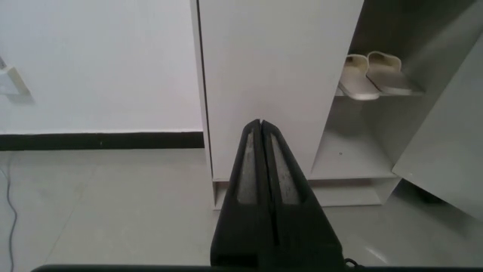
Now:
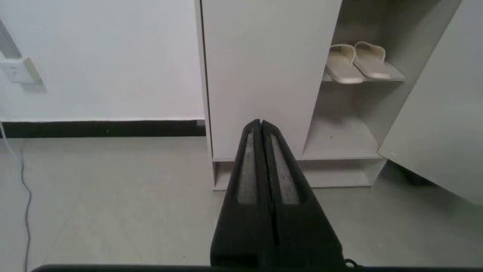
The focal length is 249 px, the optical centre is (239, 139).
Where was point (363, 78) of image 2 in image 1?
[379, 94]
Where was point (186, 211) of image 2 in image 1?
[184, 234]
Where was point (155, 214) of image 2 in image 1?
[150, 237]
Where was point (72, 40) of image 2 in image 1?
[60, 49]
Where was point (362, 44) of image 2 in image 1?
[376, 54]
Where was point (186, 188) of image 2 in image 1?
[184, 207]
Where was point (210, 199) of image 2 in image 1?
[209, 219]
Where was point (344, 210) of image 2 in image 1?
[354, 232]
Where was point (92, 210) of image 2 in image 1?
[82, 232]
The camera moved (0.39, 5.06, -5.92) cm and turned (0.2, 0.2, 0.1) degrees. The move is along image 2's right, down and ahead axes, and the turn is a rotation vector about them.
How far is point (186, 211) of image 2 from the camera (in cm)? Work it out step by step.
Match in image 1: (184, 234)
Lens distortion: small
With the camera's turn undone = (184, 234) rotated by (-0.2, -0.2, -0.1) degrees = (183, 235)
Disparity in y = 235 - 211 = 24 px
Pixels from centre = 235 - 139 = 96 px
Depth = (focal length · move down - pixels from centre · move ahead) / disparity = (249 · 5.06 - 96 · (-5.92)) / 24 = (1259.94 - (-568.32)) / 24 = 1828.26 / 24 = 76.2 cm
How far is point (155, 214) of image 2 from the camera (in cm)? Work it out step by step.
Match in image 1: (150, 237)
Lens distortion: small
With the camera's turn undone = (150, 237) rotated by (-0.2, -0.2, -0.1) degrees = (149, 238)
Disparity in y = 238 - 214 = 24 px
Pixels from centre = 238 - 139 = 99 px
Depth = (focal length · move down - pixels from centre · move ahead) / disparity = (249 · 5.06 - 99 · (-5.92)) / 24 = (1259.94 - (-586.08)) / 24 = 1846.02 / 24 = 76.9 cm
